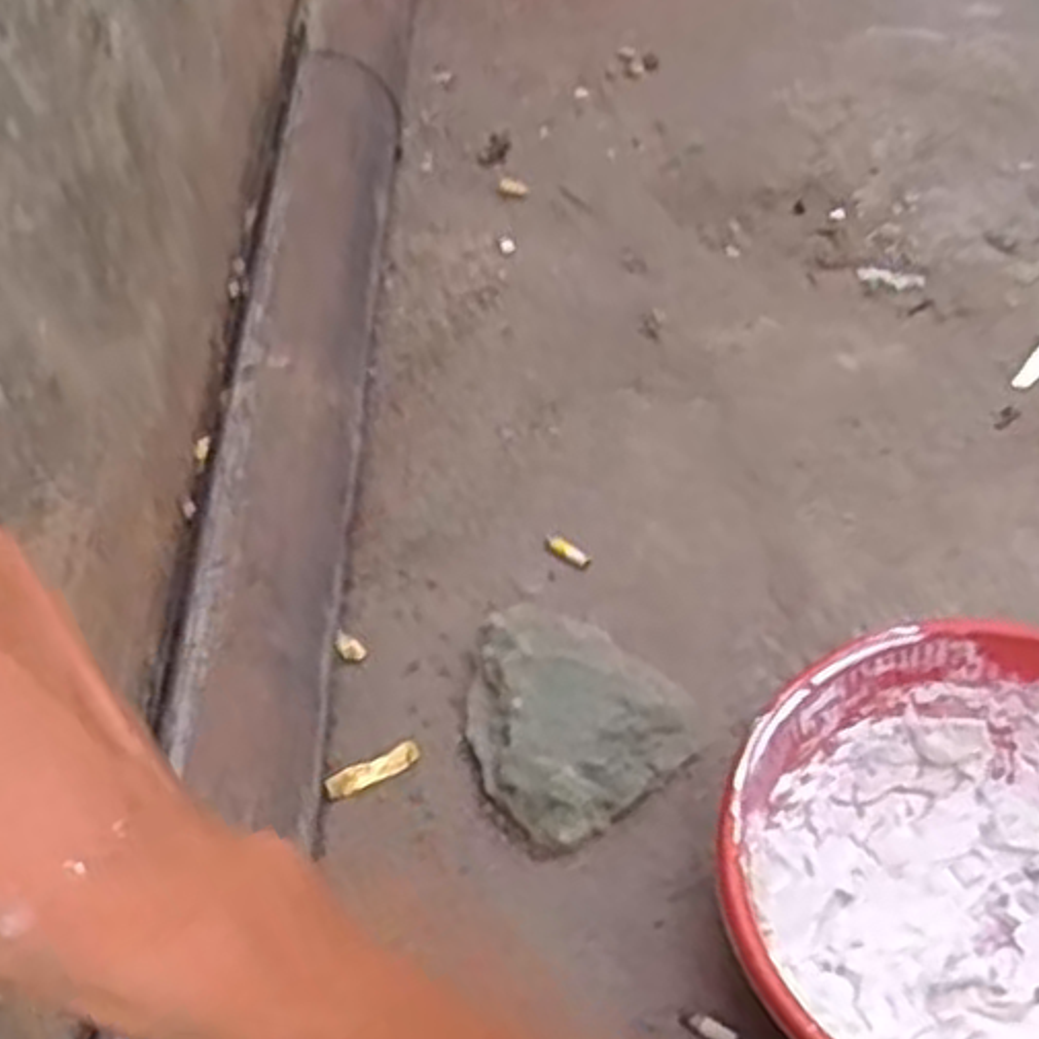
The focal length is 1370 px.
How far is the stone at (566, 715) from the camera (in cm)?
76.3
